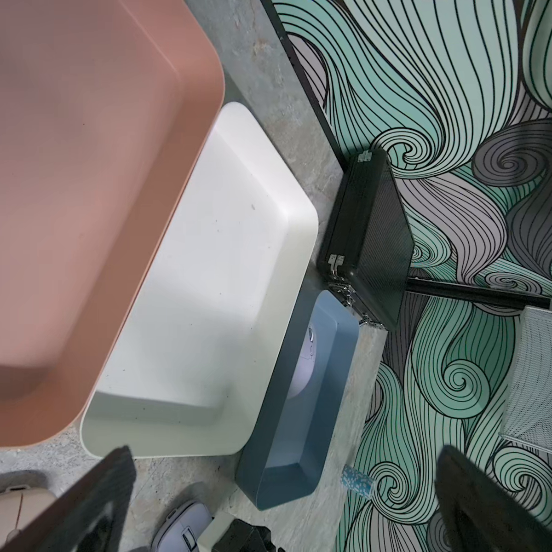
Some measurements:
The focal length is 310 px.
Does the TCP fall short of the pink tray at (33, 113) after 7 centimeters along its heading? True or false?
true
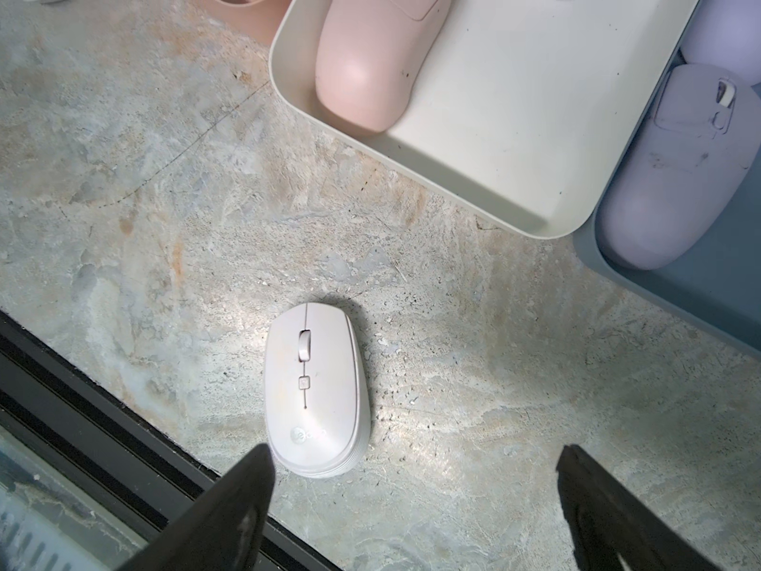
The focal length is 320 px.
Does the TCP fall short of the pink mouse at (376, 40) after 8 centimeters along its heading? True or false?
true
